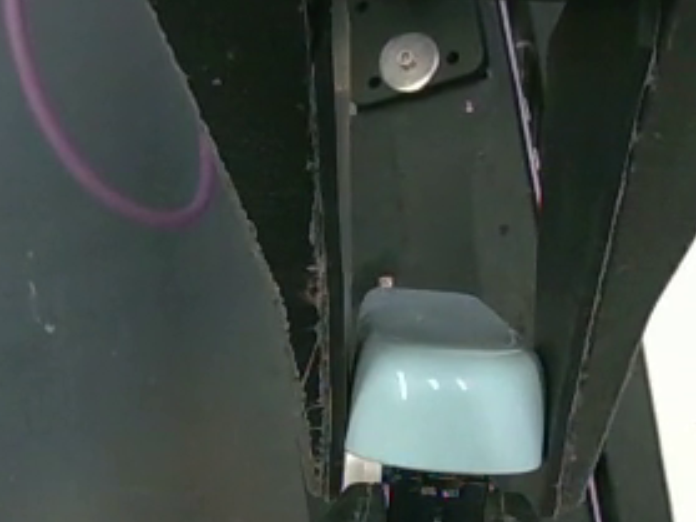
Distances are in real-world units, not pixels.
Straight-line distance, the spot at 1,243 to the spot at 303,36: 503 mm.
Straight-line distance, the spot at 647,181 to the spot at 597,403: 35 mm.
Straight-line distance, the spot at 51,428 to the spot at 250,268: 140 mm.
